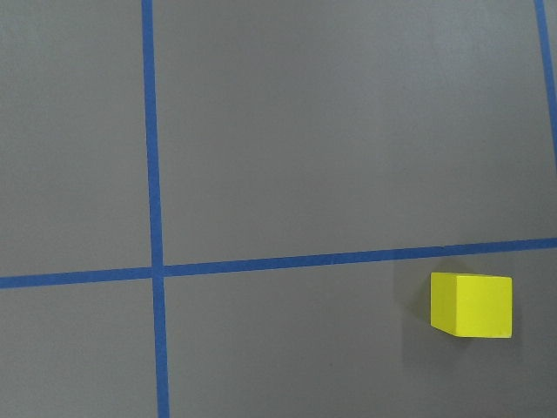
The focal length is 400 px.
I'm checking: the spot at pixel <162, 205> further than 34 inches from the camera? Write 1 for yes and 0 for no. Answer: 0
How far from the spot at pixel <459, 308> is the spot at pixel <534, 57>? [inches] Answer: Approximately 11 inches.
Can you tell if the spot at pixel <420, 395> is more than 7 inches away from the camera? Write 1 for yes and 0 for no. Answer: 1
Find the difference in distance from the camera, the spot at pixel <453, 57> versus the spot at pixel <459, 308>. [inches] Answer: Roughly 3 inches.
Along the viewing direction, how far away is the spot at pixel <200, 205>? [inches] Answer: Roughly 15 inches from the viewpoint.
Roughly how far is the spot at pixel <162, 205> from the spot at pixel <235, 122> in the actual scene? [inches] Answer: Just about 4 inches.
